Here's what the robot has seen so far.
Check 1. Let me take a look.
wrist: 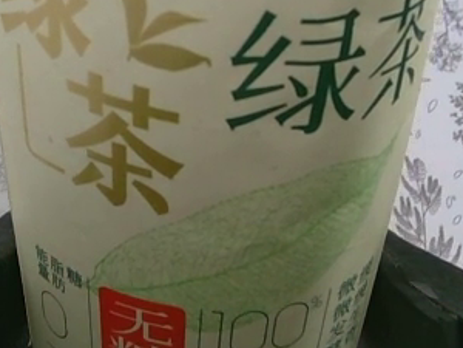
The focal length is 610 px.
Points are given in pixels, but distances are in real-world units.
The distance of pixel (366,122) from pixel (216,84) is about 2 cm.
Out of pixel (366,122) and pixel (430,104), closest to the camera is pixel (366,122).
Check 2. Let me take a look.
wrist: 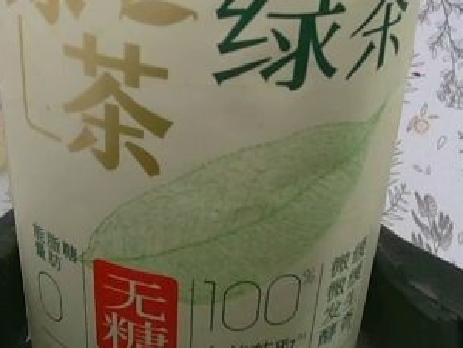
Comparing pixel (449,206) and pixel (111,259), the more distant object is pixel (449,206).
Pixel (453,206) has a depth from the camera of 35 cm.
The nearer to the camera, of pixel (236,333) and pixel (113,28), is pixel (113,28).
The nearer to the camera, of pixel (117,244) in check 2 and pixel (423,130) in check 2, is pixel (117,244) in check 2.
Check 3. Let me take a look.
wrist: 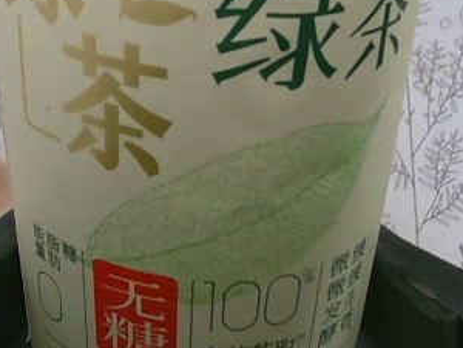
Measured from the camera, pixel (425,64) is 36 cm away.
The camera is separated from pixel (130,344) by 9 cm.
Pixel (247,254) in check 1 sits 7 cm from the camera.
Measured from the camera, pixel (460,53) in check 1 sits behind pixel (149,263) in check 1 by 27 cm.
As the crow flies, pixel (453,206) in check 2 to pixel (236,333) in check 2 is 29 cm.
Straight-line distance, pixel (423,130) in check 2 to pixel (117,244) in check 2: 31 cm.
